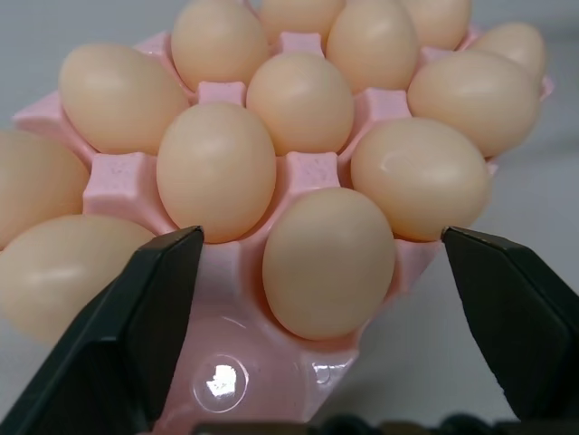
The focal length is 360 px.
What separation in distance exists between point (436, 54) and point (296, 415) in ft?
0.506

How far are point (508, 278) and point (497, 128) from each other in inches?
2.87

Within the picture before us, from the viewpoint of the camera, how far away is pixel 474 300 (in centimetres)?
8.5

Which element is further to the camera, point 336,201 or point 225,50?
point 225,50

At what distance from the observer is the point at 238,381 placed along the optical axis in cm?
11.0

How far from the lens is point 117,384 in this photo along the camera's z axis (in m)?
0.061

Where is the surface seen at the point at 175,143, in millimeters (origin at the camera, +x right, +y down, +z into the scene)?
(-33, -22, 102)

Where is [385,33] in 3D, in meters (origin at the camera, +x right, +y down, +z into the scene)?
(0.037, -0.072, 0.138)

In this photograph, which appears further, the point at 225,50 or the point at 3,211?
the point at 225,50

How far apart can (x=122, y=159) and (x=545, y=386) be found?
0.392 ft

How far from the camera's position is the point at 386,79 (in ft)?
0.464

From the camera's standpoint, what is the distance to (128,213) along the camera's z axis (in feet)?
0.351

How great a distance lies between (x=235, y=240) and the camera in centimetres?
11.3

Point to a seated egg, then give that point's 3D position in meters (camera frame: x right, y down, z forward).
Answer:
[327,261], at (0.010, 0.011, 0.091)

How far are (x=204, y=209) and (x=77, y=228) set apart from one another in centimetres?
3.3

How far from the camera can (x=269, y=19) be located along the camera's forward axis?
0.156 meters

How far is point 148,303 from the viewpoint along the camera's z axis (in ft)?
0.213

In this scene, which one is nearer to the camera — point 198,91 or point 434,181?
point 434,181
